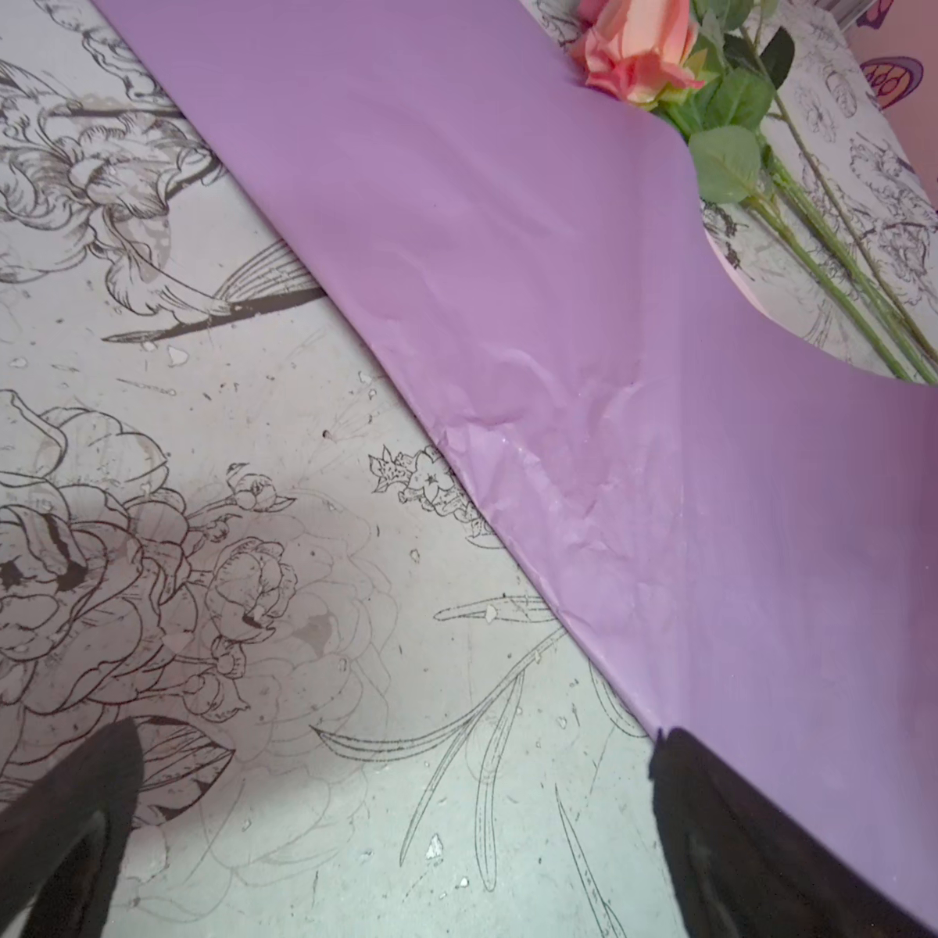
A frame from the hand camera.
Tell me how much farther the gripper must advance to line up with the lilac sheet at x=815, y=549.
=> 0.171 metres ahead.
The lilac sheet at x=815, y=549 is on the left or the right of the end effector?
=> Hmm, right.
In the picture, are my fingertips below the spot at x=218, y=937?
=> No.
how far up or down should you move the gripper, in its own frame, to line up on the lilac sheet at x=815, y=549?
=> The gripper should go 0.082 metres down.
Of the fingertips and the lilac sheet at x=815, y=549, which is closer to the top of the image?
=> The lilac sheet at x=815, y=549 is nearer the top of the image than the fingertips.
